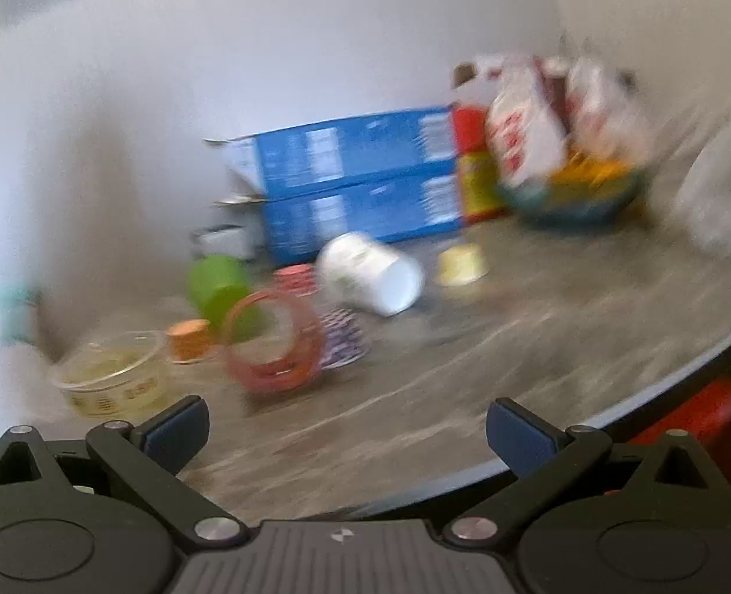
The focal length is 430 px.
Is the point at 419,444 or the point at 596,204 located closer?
the point at 419,444

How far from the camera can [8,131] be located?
2.211 feet

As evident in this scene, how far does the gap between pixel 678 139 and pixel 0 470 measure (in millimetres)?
753

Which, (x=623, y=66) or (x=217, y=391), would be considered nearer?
(x=217, y=391)

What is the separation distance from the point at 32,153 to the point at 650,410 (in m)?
1.089

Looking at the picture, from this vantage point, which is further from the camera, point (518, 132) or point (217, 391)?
point (518, 132)

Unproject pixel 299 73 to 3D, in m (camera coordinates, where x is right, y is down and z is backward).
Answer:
(-0.134, -0.471, -0.827)

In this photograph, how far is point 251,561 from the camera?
0.160 feet

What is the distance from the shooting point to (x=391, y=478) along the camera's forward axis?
20.6cm

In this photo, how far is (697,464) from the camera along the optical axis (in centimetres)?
6.5

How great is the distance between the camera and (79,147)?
74.0 centimetres

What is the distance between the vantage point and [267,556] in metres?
0.050

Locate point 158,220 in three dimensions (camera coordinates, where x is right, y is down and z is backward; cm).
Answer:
(-42.9, -16.1, -83.2)

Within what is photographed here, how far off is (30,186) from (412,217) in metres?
0.810

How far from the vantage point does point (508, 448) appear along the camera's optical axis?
11.3 cm

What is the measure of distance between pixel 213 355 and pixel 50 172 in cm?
70.9

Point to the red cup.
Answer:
(275, 343)

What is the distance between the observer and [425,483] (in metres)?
0.198
